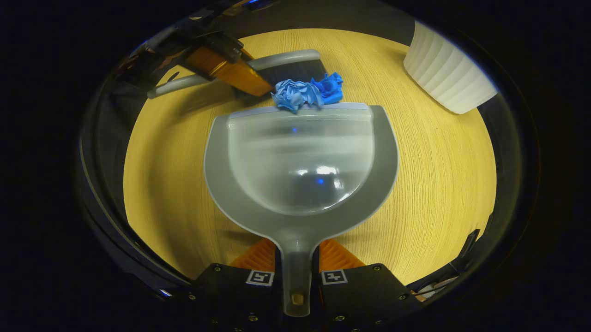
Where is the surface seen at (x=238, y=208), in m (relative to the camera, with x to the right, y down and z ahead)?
(-0.054, 0.042, 0.127)

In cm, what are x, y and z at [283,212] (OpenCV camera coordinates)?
(-1.3, 5.0, 14.3)

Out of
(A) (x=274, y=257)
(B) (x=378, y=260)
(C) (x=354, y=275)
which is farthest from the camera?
(B) (x=378, y=260)

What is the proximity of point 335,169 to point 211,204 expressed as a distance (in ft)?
0.51

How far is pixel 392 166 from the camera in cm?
11.5

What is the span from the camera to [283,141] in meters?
0.15

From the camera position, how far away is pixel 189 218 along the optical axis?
16.1cm

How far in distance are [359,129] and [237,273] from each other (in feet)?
0.58

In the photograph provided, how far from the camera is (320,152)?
148mm

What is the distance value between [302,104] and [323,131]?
4.0 centimetres

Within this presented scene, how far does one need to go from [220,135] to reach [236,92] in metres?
0.09

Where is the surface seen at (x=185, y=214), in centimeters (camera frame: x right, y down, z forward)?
(-16.3, 7.5, 16.2)

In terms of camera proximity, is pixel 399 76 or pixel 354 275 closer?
pixel 354 275

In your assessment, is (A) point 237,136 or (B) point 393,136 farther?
(A) point 237,136

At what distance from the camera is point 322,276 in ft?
0.21

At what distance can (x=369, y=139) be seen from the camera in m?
0.14

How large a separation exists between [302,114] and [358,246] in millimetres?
178

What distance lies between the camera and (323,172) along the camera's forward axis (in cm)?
14.5

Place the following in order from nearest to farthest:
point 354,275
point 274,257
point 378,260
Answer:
point 354,275, point 274,257, point 378,260

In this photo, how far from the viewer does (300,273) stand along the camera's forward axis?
0.09m

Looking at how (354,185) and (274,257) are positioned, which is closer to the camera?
(274,257)

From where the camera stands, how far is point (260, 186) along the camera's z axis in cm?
15.1
